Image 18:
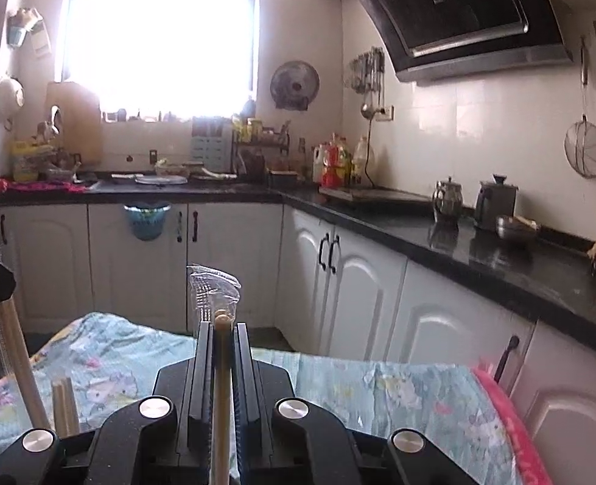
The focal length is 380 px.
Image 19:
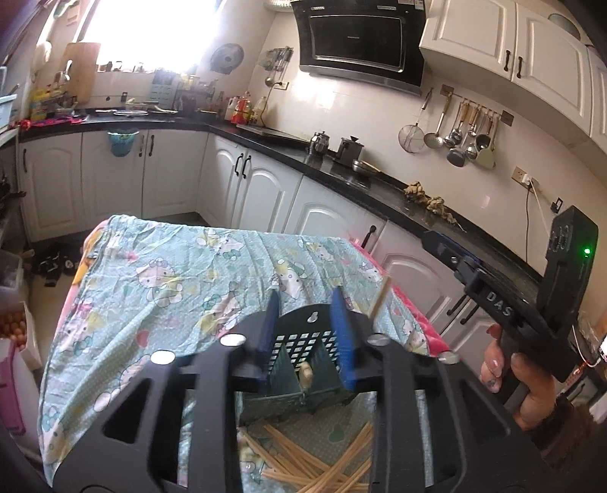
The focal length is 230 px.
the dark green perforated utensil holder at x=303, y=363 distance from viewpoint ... 27.4 centimetres.
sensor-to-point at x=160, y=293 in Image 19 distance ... 35.4 centimetres.
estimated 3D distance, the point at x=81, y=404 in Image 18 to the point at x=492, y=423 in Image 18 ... 59.0 centimetres.
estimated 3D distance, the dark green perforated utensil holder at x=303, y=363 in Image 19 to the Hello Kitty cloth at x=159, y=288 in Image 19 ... 28.4 centimetres.
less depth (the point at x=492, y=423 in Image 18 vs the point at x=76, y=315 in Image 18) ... The point at x=492, y=423 in Image 18.
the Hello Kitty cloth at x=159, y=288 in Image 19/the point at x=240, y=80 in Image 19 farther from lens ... The point at x=240, y=80 in Image 19.
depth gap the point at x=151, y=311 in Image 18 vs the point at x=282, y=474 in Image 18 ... 143.7 centimetres.
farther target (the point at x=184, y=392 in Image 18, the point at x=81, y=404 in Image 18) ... The point at x=81, y=404 in Image 18.
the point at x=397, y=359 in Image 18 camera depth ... 90.7 centimetres.
